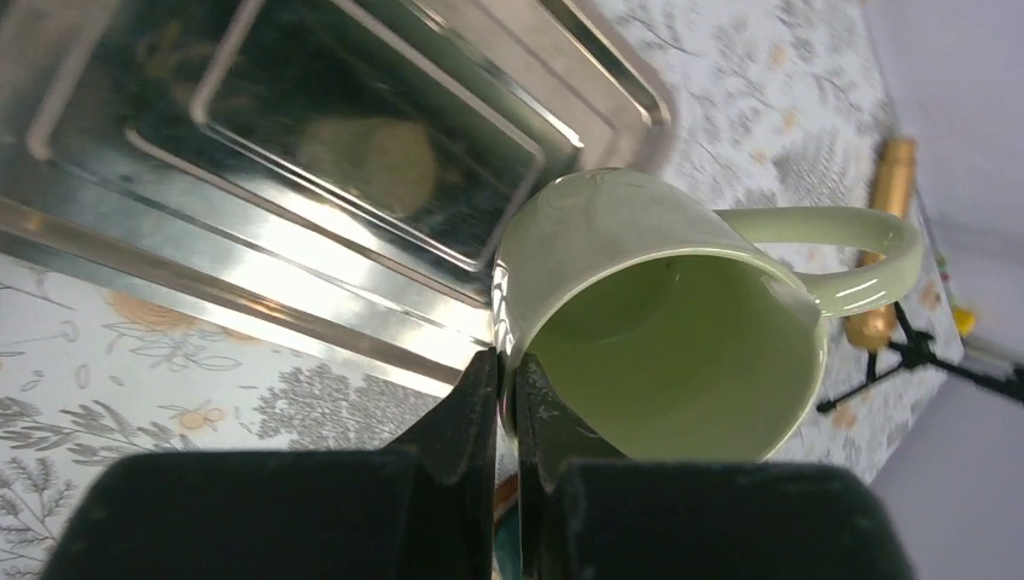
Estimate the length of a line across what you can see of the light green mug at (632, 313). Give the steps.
True size ≈ 9.1 cm
Opposite edges: (493, 290), (825, 346)
Size in the image = √((825 − 493)² + (346 − 290)²) = 337 px
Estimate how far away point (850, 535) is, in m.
0.031
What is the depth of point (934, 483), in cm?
81.7
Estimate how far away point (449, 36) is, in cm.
28.2
